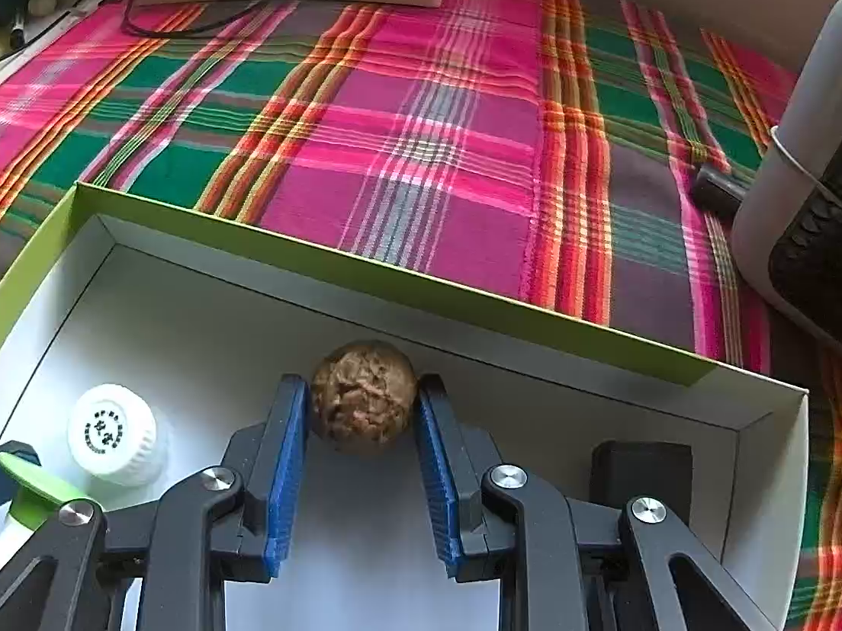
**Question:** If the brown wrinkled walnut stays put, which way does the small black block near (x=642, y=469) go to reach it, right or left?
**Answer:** left

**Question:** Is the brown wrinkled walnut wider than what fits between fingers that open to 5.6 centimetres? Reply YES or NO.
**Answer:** NO

